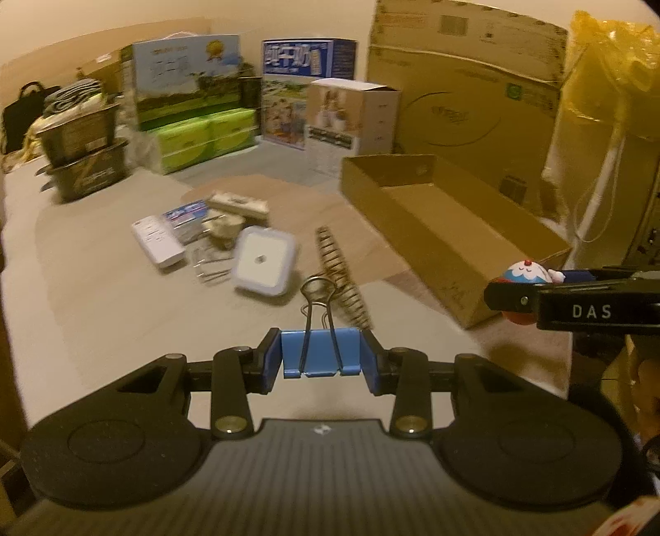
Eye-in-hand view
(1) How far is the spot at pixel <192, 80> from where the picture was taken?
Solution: 22 inches
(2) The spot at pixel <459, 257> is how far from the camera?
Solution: 11 inches
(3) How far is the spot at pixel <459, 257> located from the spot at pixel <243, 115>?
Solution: 24 inches
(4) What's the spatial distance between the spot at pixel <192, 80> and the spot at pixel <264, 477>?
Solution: 29 inches
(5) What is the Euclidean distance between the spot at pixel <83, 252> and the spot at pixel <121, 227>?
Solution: 3 inches
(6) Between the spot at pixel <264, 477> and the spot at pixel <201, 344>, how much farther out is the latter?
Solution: 9 inches
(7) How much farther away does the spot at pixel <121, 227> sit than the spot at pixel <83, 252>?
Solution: 2 inches
